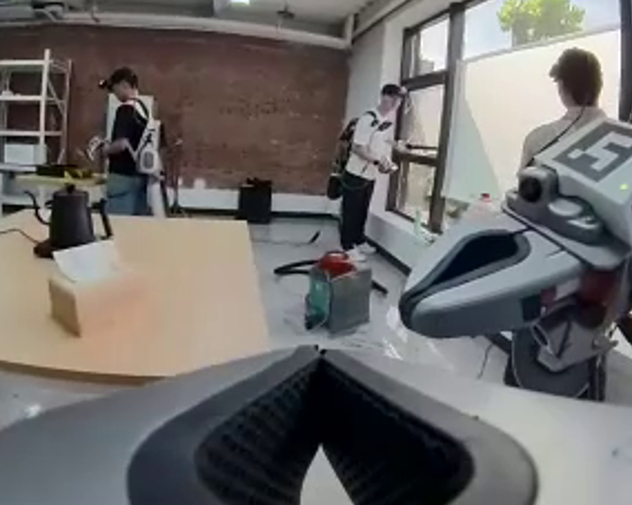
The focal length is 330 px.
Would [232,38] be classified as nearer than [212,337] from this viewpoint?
No

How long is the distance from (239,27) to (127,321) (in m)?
4.220

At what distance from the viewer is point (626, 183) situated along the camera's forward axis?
0.494 feet

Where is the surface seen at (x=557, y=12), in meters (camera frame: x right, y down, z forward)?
(1.665, -1.561, 1.607)

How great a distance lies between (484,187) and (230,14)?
381.4cm

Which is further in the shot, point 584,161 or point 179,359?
point 179,359

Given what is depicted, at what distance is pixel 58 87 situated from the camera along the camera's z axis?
11.014 feet

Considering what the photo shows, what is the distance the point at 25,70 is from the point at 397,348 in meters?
5.088

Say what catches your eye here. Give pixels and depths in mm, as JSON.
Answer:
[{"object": "tissue box", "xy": [79, 290], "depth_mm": 546}]

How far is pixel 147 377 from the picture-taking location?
1.661ft

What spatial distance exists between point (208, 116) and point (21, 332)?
13.765 feet

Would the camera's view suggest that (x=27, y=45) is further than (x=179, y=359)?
Yes

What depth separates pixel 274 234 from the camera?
157.10 inches

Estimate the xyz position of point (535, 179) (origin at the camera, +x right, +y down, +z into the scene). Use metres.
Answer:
(0.147, -0.045, 0.198)

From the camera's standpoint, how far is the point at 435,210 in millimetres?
3099

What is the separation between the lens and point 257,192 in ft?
13.985

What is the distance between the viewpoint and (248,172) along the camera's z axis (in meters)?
4.529

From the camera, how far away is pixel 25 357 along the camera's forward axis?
1.517 ft
